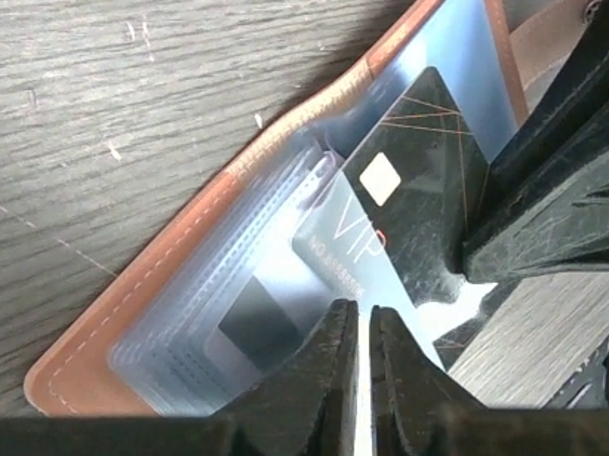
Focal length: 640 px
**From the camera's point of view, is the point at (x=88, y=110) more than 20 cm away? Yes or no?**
no

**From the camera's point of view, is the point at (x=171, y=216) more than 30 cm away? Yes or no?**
no

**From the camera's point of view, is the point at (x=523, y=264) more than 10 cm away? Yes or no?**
yes

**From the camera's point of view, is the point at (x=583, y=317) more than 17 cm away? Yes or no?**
yes

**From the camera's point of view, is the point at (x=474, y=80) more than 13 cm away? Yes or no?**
yes

